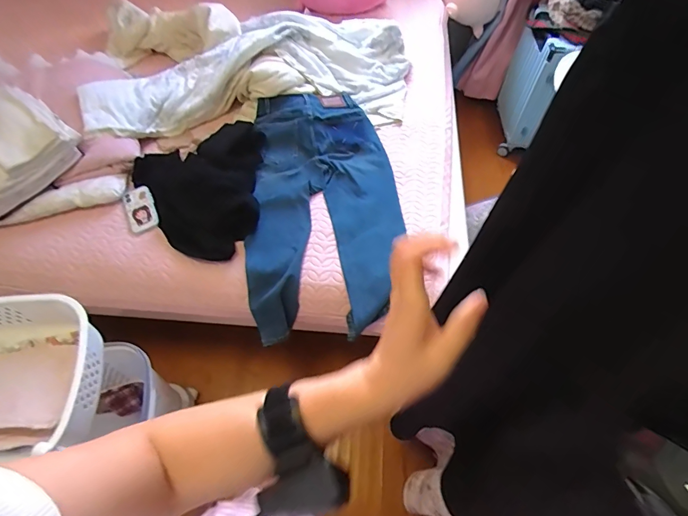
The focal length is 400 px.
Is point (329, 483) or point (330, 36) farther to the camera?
point (330, 36)

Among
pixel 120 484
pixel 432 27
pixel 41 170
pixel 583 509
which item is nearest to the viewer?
pixel 120 484

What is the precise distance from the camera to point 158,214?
3.627ft

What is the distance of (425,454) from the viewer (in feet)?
3.74

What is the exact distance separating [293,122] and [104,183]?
548 millimetres

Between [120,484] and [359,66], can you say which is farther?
[359,66]

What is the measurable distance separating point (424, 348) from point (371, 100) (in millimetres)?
1154

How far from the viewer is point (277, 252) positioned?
103.1cm

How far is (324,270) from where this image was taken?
3.346 feet

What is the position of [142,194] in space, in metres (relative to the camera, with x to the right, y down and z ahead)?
(-0.567, -0.180, 1.134)

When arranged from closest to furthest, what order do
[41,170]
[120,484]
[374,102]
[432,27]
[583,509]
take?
[120,484] < [583,509] < [41,170] < [374,102] < [432,27]

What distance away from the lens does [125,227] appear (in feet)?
3.62

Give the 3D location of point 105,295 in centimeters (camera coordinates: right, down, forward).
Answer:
(-62.1, 9.7, 104.9)

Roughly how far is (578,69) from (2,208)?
52.17 inches

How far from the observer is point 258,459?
31.6cm

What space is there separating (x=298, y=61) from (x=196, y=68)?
0.999 ft

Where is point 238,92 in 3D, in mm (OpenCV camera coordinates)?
(-324, -509, 1241)

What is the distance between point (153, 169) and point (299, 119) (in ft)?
1.49

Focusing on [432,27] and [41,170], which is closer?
[41,170]

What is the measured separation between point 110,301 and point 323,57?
0.95 m

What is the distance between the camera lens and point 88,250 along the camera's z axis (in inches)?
42.14

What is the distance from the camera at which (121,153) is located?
3.738 feet

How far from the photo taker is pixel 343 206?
1096mm
